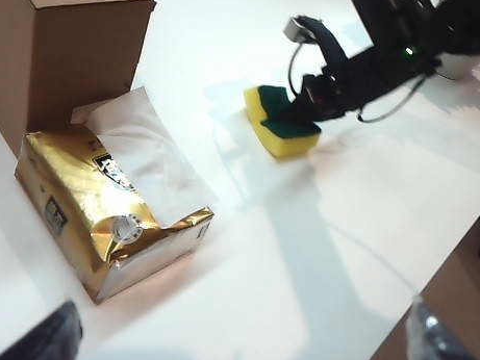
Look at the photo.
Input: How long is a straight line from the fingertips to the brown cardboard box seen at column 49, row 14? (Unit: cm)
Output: roughly 29.4 centimeters
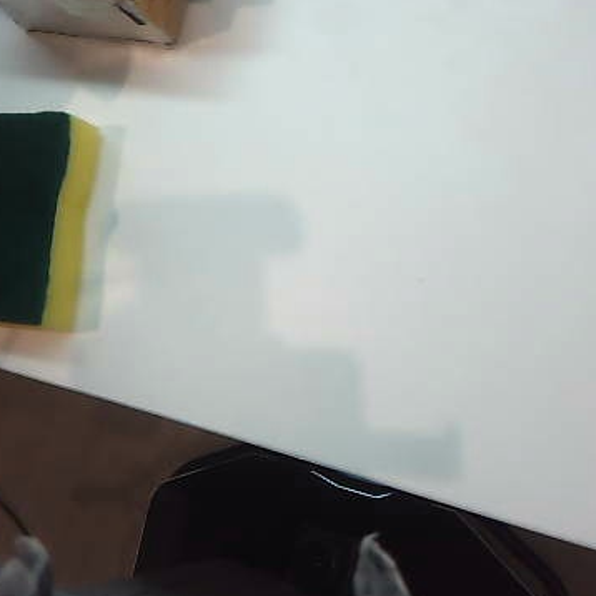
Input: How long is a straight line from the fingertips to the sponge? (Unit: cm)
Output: roughly 30.6 centimeters
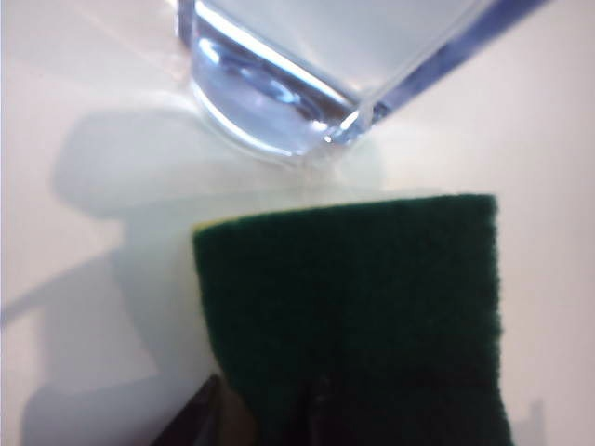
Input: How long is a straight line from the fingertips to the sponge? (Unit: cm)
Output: roughly 3.7 centimeters
